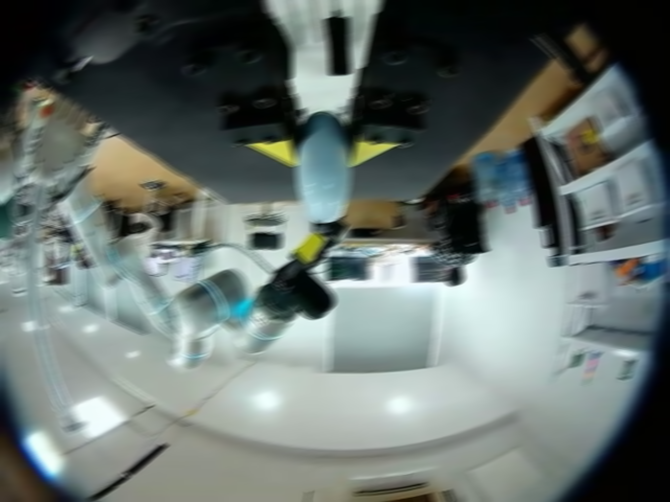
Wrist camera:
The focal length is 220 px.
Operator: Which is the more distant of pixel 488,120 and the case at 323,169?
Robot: Pixel 488,120.
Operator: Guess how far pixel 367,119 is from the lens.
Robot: 6.6 cm.
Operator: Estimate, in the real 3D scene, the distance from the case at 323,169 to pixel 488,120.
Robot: 36.2 cm.
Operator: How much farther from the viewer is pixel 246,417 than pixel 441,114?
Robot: 133.1 cm.
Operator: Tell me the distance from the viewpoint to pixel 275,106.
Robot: 6.5 cm.
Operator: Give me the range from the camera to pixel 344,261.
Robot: 269.8 cm.
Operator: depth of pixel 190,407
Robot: 150.7 cm.
